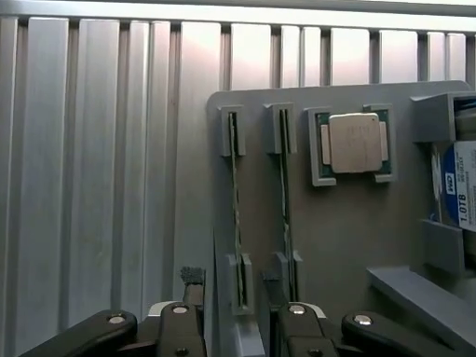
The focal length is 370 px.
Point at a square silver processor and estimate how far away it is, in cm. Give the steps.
Pixel: (358, 149)
Opposite edges: (323, 145), (386, 140)
Apparent size = √((386 - 323)² + (145 - 140)²) = 63 px
Actual size ≈ 4.8 cm
Depth = focal length × actual size / apparent size = 370 × 4.8 / 63 = 28.2 cm
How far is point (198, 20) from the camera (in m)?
0.290
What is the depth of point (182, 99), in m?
0.286
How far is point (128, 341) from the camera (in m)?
0.096
